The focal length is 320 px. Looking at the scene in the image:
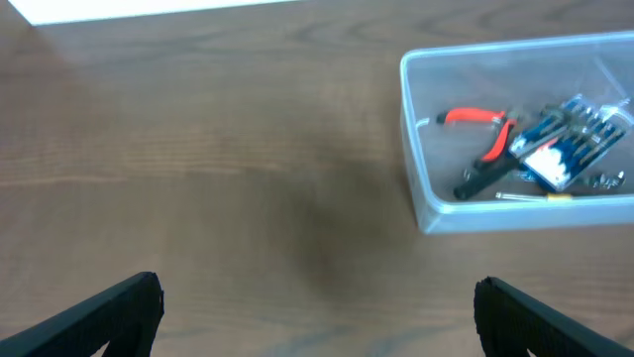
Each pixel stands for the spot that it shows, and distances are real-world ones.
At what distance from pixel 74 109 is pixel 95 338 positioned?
55.2 cm

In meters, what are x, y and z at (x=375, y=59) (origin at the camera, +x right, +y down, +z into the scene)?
(0.084, -0.178, 0.478)

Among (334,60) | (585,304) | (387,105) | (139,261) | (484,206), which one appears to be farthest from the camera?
(334,60)

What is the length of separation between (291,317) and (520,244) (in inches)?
9.80

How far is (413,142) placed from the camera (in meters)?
0.289

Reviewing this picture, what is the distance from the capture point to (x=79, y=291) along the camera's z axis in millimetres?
355

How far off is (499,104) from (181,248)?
17.01 inches

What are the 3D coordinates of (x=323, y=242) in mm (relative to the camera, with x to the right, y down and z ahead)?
(4, 70, 355)

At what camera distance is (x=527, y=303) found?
7.4 cm

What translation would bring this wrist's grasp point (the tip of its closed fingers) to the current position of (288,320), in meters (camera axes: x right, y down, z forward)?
(-0.030, 0.108, 0.226)

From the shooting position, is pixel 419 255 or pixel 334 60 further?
pixel 334 60

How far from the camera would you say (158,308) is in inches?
3.80

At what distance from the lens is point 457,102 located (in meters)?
0.419

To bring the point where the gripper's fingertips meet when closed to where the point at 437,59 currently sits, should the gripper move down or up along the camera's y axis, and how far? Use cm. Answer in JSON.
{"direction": "up", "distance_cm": 16.2}

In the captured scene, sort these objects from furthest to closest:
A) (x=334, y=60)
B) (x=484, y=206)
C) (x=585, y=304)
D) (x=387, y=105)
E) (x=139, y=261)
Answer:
(x=334, y=60), (x=387, y=105), (x=139, y=261), (x=585, y=304), (x=484, y=206)

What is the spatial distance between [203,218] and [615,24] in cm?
63.6

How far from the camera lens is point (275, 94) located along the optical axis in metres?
0.464

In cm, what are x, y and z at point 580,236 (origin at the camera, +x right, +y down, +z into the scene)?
(27.2, 6.0, 33.2)

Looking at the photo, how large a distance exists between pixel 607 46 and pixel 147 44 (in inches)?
25.36

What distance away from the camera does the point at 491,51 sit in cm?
34.3

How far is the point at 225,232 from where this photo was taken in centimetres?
37.2

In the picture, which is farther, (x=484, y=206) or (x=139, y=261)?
(x=139, y=261)

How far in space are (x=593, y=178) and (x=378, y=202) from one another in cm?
24.0

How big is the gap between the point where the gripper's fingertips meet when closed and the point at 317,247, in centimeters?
26.2

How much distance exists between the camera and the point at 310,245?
35.6cm

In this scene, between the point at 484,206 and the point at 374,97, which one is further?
the point at 374,97

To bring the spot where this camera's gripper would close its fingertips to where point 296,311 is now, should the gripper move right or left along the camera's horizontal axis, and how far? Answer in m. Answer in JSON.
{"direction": "left", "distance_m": 0.022}
